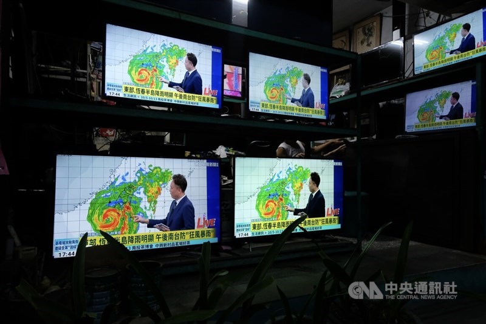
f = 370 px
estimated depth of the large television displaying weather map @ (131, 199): 2.15 meters
